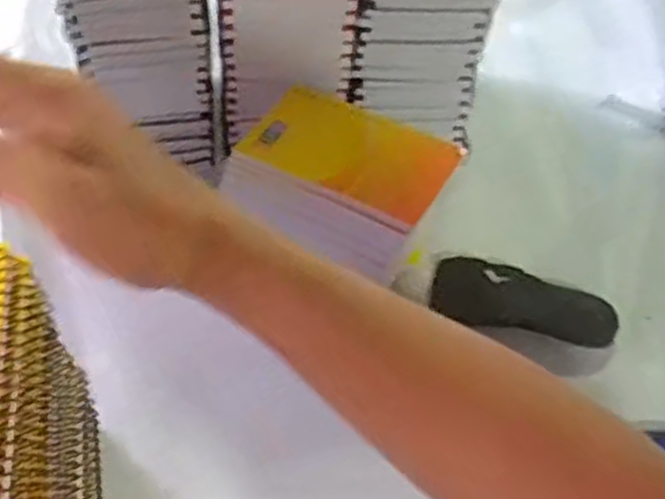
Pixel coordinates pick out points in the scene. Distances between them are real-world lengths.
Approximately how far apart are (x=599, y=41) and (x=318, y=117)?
40.9cm

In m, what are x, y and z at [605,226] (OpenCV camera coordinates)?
(0.201, -0.016, 0.623)

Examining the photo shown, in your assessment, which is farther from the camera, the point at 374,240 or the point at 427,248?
the point at 427,248

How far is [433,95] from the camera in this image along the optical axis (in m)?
0.603

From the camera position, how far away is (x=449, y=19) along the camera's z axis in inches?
22.22

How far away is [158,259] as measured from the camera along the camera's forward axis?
0.806ft

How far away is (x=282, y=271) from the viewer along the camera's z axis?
0.879 ft

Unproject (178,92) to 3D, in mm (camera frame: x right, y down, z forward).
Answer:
(-113, -112, 556)

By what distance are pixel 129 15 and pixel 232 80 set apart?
9.0 cm

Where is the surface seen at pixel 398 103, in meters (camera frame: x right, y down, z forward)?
(0.046, -0.110, 0.614)

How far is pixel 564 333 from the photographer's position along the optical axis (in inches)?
20.75

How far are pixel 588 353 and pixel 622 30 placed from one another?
1.326ft

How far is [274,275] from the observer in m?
0.267

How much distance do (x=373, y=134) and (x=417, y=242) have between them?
90 millimetres

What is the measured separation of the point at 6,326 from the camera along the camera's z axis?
0.286m

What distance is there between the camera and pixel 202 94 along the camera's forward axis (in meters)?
0.569

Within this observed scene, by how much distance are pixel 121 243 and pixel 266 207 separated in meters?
0.282

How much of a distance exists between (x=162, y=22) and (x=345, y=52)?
12.4 centimetres

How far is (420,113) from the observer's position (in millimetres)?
615
